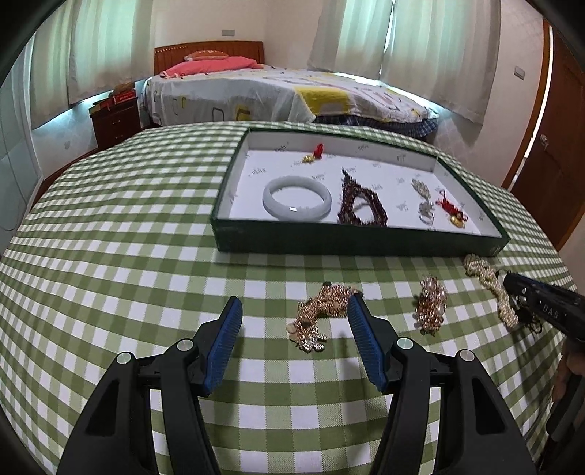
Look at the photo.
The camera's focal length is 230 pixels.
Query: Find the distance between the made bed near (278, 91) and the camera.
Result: 51.3 centimetres
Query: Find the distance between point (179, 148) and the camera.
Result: 31.2 centimetres
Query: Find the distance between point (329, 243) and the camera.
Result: 17.1 centimetres
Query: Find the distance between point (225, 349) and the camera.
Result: 8.4 centimetres
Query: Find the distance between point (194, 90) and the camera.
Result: 79.7 centimetres
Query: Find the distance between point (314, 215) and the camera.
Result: 20.7 centimetres
